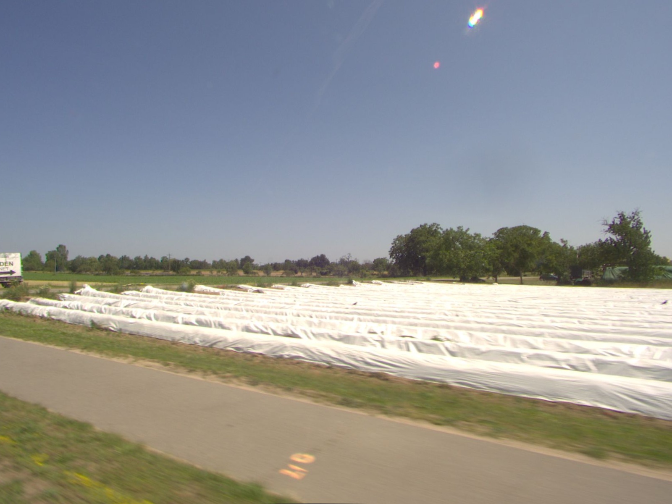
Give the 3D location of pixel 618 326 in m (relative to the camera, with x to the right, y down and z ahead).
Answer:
(10.06, 2.58, 15.28)

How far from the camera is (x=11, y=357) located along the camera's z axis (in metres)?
7.62

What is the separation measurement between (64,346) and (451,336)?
10171 millimetres

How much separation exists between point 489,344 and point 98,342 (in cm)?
1013

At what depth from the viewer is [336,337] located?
11437mm

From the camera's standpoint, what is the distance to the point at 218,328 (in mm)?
13664

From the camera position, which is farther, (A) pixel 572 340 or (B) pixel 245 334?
(A) pixel 572 340

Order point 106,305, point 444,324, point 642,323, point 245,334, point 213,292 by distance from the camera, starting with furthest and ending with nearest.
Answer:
point 213,292, point 106,305, point 642,323, point 444,324, point 245,334

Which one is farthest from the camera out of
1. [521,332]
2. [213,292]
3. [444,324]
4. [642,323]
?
[213,292]

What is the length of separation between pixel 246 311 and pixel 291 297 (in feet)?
28.6

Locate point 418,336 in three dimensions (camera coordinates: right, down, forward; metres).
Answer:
(2.47, 2.46, 12.59)

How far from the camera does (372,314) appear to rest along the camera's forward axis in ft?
58.8

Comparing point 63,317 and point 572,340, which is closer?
point 572,340

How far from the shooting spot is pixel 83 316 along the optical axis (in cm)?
1482

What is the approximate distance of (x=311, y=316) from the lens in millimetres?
17073

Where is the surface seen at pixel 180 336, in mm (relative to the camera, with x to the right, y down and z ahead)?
(-4590, 2393, 11844)

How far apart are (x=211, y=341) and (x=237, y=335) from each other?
2.67 ft

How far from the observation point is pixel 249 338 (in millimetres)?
10727

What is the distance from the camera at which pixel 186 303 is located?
21.0 metres

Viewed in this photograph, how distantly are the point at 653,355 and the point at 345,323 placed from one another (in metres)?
8.18

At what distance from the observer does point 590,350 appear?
10442 millimetres

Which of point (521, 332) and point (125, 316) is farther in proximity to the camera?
point (125, 316)

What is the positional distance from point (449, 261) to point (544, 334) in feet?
166
